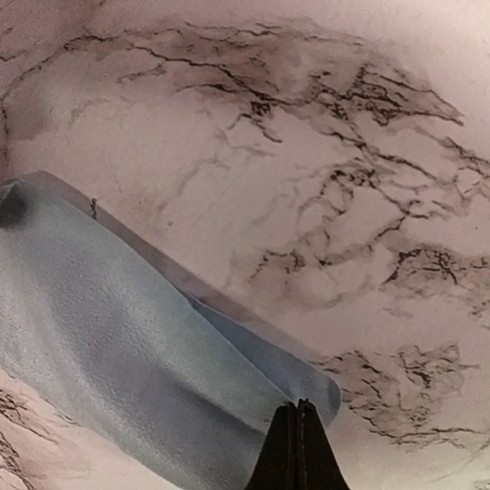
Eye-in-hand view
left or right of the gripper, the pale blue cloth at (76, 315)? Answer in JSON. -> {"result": "left"}
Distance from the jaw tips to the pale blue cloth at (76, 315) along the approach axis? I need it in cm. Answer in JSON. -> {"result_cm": 1.4}
